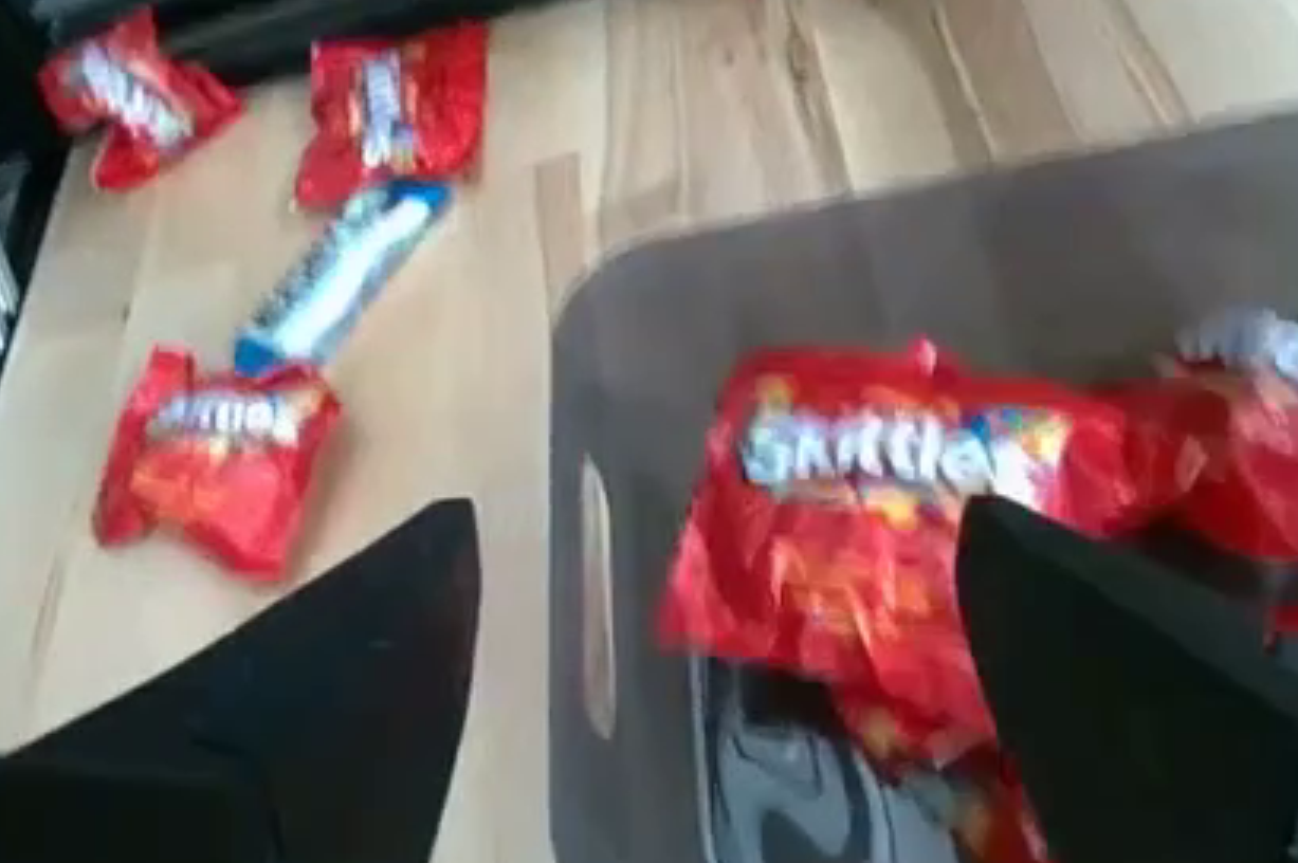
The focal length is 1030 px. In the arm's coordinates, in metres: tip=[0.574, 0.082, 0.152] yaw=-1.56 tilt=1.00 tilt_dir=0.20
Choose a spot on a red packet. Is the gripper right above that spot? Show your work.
Red packet: pixel (890, 531)
Going straight down, the gripper lands at: (871, 822)
Gap right in the image ~ 0.014 m
Gap up in the image ~ 0.041 m
Image right, in the arm's axes = (cos(yaw), sin(yaw)) = (cos(-1.56), sin(-1.56)) = (0.011, -1.000)
Image up, in the arm's axes = (-sin(yaw), cos(yaw)) = (1.000, 0.011)
Move = gap right * image right + gap up * image up = 0.014 * (0.011, -1.000) + 0.041 * (1.000, 0.011) = (0.041, -0.014) m
New position = tip + move = (0.574, 0.082) + (0.041, -0.014) = (0.615, 0.068) m
Distance to move = sqrt(0.041**2 + (-0.014)**2) = 0.043 m
Lined up (within 0.02 m)? 0.043 >= 0.02, so no
